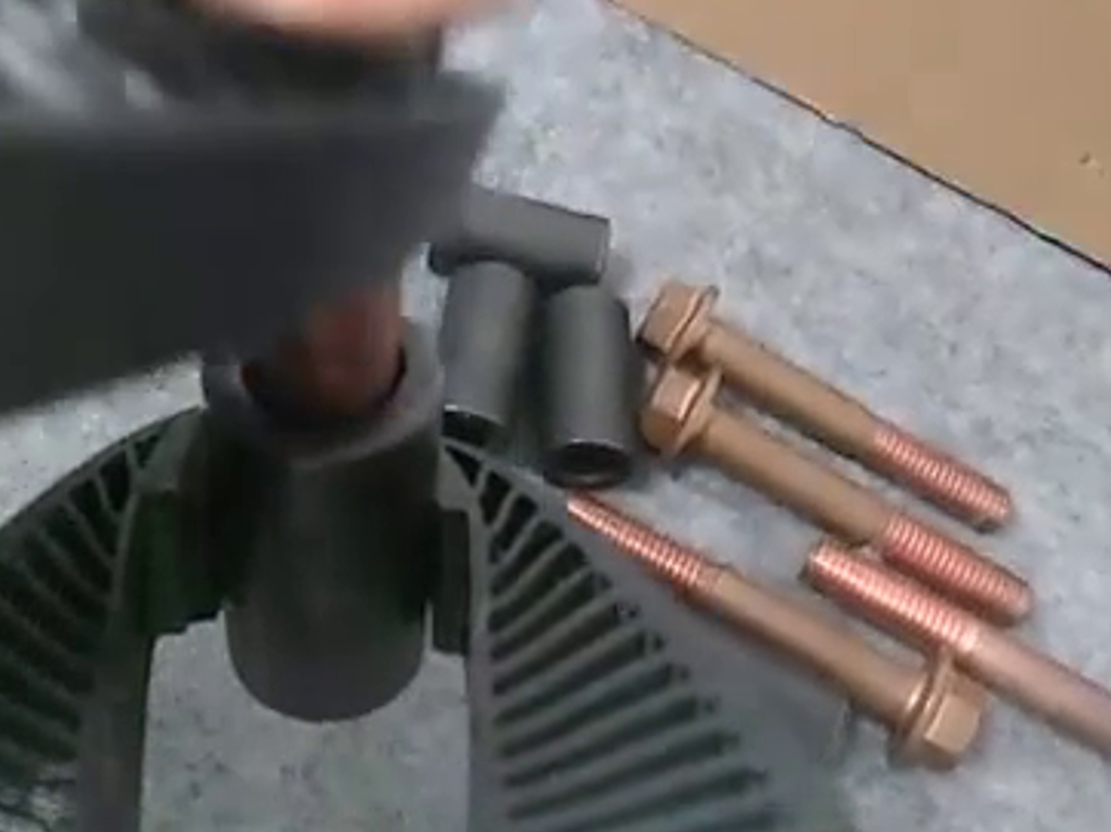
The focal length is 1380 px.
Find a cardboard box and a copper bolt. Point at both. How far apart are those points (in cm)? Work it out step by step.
Cardboard box: pixel (989, 1), depth ~ 28.3 cm
Copper bolt: pixel (682, 326), depth ~ 26.5 cm
Gap in the image plane ~ 9.3 cm
Depth gap = 28.3 - 26.5 = 1.8 cm
Straight-line distance = sqrt(gap in the image plane**2 + depth gap**2) = sqrt(9.3**2 + 1.8**2) = 9.5 cm
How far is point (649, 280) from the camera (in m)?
0.289
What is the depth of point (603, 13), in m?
0.340
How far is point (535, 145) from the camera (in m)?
0.309
